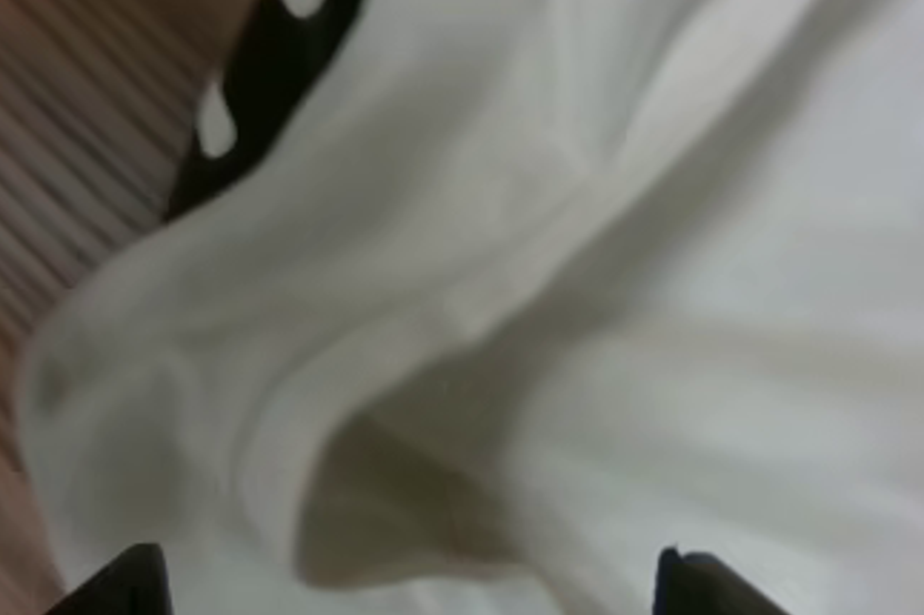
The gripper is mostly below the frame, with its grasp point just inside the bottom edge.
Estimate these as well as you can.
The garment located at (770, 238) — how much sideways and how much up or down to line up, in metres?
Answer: Right 0.044 m, then up 0.022 m
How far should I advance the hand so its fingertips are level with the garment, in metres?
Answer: 0.041 m
